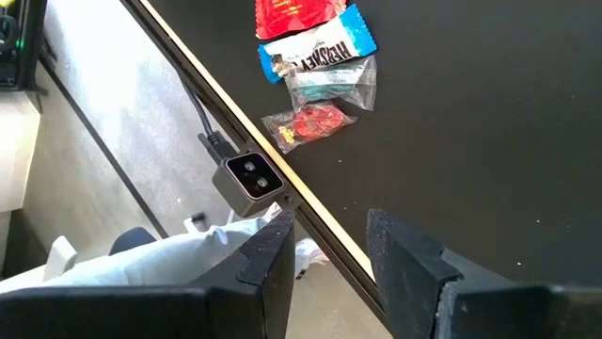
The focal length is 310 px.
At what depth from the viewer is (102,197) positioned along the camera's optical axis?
7.132 ft

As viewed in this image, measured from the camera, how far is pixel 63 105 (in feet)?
7.239

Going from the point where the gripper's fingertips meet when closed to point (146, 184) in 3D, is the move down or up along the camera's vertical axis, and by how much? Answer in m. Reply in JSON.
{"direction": "down", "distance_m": 0.063}

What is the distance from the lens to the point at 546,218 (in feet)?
0.625

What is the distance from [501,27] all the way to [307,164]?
0.549 ft

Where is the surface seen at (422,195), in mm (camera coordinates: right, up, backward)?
(86, -18, -226)

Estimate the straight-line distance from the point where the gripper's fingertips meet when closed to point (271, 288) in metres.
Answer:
0.050

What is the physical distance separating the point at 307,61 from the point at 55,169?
10.093 ft

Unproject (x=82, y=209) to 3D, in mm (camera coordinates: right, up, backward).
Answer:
(-1781, -307, -2390)

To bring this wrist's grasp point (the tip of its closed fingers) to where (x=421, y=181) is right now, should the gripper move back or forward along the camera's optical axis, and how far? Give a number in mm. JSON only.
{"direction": "forward", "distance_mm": 115}

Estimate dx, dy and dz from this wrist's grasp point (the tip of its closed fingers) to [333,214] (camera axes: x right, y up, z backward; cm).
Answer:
(1.2, -1.9, -15.7)

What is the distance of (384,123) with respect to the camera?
229 mm

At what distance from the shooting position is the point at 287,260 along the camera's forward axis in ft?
0.264

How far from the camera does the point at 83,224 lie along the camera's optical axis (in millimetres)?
2432

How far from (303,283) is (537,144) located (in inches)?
52.77

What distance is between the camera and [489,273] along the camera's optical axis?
0.063 metres

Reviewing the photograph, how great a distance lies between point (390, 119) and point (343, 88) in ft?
0.139

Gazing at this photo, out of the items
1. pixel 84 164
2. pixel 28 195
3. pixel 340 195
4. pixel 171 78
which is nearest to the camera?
pixel 340 195

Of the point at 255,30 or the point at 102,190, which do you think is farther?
the point at 102,190

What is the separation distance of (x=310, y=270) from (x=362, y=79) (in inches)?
49.50

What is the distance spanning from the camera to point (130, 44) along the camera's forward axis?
1.678 meters

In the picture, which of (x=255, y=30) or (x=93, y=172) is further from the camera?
(x=93, y=172)

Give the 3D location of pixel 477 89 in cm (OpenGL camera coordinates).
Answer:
(10.9, 5.2, -19.5)

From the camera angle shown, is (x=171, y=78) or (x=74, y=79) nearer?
(x=171, y=78)

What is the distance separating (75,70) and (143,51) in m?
0.770

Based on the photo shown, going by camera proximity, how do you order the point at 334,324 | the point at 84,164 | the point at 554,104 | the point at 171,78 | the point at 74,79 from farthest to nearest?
the point at 84,164 → the point at 74,79 → the point at 171,78 → the point at 334,324 → the point at 554,104

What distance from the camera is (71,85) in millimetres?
2093
